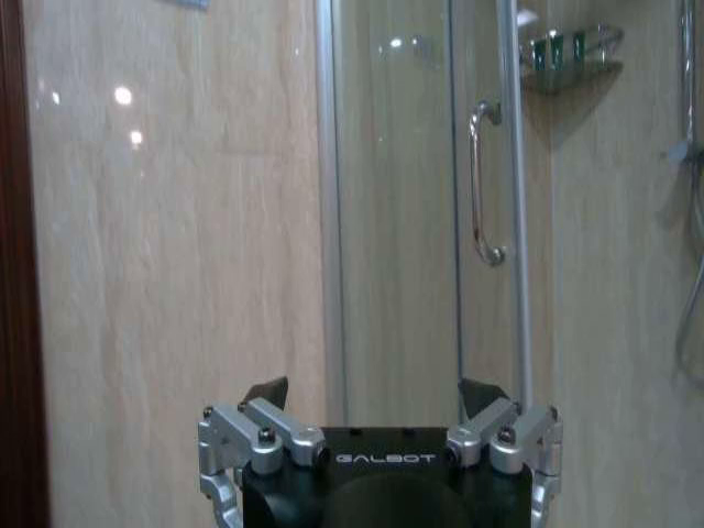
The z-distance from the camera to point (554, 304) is 120 centimetres.
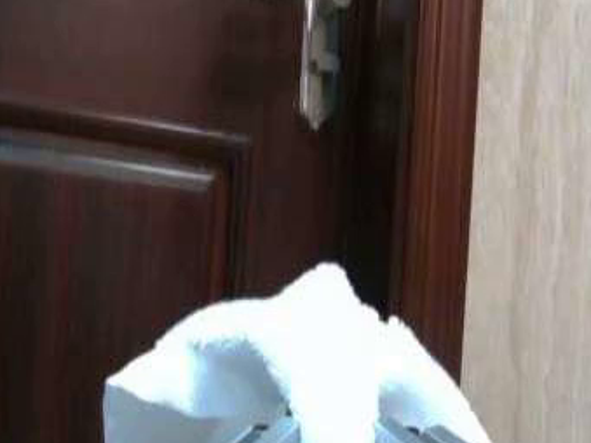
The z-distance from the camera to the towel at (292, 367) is 19 centimetres.
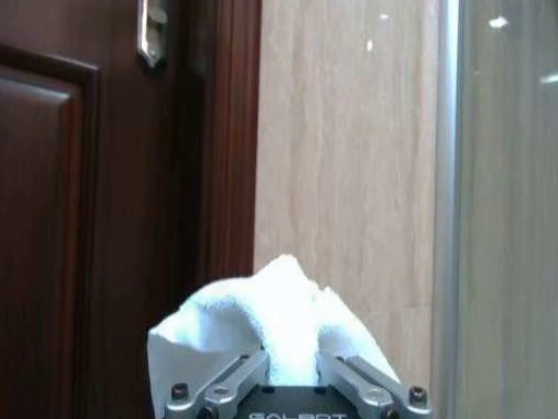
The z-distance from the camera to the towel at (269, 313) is 19 centimetres.
